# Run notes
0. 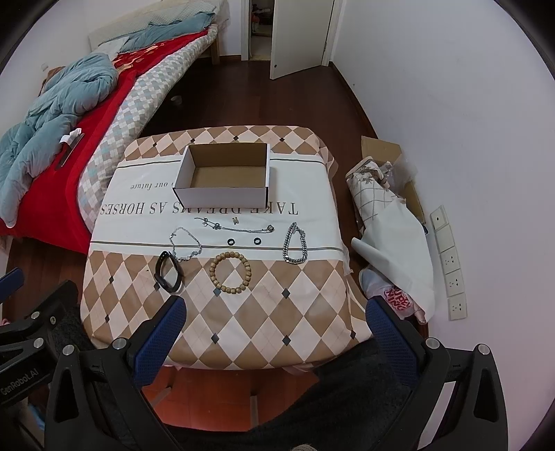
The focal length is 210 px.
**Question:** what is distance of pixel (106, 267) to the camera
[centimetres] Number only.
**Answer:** 35.3

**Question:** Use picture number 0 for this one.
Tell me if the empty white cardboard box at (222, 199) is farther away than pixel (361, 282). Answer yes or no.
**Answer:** No.

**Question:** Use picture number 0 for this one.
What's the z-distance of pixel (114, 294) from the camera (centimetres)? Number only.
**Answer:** 33.4

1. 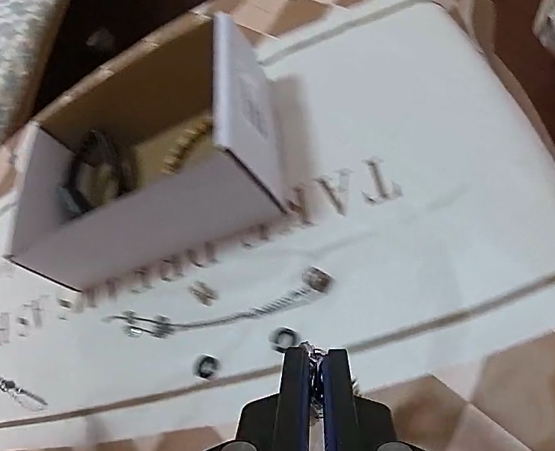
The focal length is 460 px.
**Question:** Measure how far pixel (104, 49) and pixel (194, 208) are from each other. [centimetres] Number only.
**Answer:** 145.6

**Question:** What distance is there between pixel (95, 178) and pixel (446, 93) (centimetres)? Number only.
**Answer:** 28.3

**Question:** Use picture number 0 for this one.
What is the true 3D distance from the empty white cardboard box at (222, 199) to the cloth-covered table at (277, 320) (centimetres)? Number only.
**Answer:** 24.4

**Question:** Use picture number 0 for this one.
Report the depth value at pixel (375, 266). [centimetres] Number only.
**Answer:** 72.5

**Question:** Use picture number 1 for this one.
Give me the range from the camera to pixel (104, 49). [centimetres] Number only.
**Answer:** 145.2

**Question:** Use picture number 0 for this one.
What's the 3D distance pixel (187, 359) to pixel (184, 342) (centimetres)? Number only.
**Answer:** 3.2

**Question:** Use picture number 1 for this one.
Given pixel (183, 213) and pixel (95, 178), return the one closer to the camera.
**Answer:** pixel (183, 213)

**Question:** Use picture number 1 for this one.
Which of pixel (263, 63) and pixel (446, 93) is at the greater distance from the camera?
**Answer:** pixel (263, 63)

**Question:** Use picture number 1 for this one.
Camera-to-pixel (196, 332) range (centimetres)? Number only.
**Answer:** 26.6

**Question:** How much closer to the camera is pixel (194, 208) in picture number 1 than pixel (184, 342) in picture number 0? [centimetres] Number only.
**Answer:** 6.2

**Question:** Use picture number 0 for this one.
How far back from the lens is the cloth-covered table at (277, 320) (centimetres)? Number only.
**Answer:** 34.8

